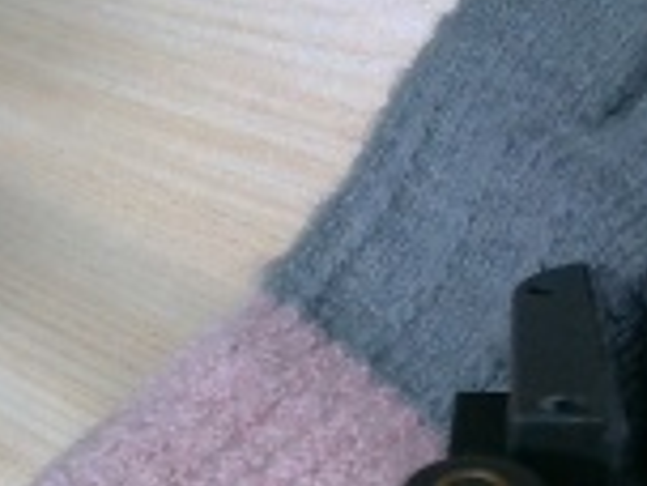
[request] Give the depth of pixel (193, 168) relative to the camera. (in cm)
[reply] Roughly 17.4 cm from the viewpoint.
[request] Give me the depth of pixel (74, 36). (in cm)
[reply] Roughly 19.2 cm.
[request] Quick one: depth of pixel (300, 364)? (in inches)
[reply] Depth: 4.0 in.
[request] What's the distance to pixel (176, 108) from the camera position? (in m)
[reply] 0.178 m or so.
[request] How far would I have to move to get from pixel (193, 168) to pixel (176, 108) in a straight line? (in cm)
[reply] I'd say 1.2 cm.
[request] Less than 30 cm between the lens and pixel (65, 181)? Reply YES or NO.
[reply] YES
